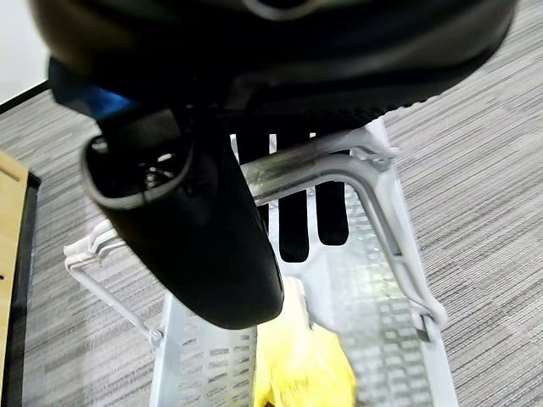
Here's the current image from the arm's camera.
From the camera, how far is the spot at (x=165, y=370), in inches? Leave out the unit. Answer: 10.5
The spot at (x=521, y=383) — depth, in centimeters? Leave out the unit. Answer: 46.0
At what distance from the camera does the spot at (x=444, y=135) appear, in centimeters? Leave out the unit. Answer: 79.8
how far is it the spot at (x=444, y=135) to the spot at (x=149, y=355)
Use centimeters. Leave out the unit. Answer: 106.1
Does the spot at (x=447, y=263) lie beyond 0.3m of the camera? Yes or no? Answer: Yes
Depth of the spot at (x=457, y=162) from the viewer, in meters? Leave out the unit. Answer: 0.737
